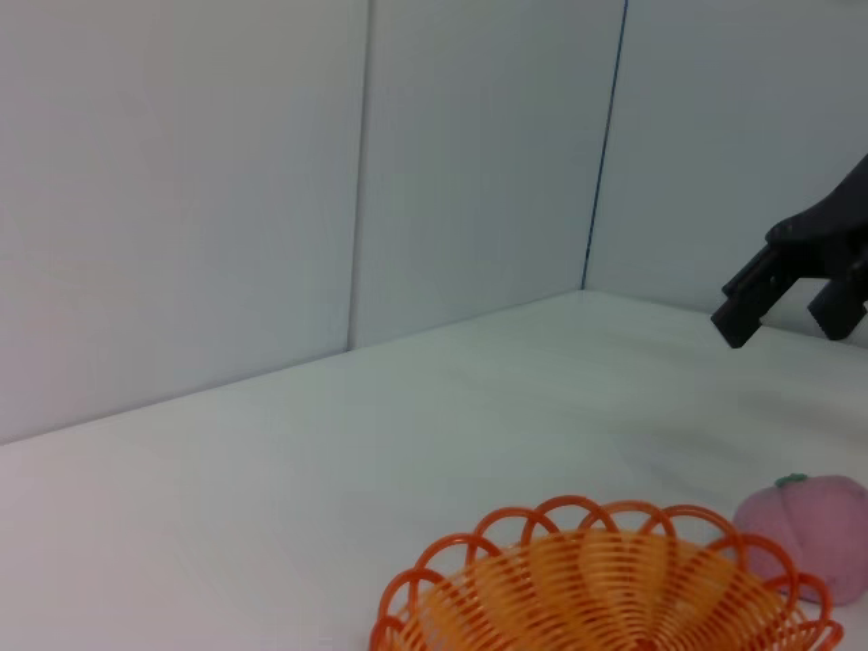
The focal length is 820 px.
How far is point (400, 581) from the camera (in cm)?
27.1
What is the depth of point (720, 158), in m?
0.771
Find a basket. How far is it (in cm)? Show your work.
Position in the image: (601, 586)
Edge pixels: (402, 573), (799, 573)
Apparent size = 799 - 402 = 397 px
Physical size: about 13.9 cm
Depth = focal length * physical size / apparent size = 820 * 13.9 / 397 = 28.7 cm
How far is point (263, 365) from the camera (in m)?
0.562
